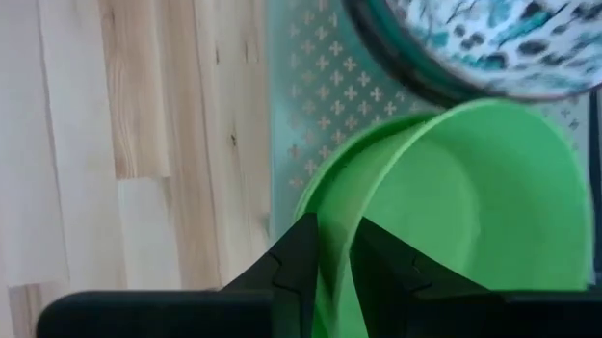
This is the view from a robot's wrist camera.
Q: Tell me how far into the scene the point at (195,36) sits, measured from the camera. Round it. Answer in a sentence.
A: Along the camera's viewing axis, the point at (195,36) is 29 cm out.
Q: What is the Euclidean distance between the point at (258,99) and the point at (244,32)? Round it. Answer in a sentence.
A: Between the point at (258,99) and the point at (244,32), the distance is 6 cm.
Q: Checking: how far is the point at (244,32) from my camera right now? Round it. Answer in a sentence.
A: From the lens, the point at (244,32) is about 30 cm away.
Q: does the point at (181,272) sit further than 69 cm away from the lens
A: No
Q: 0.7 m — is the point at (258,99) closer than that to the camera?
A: Yes
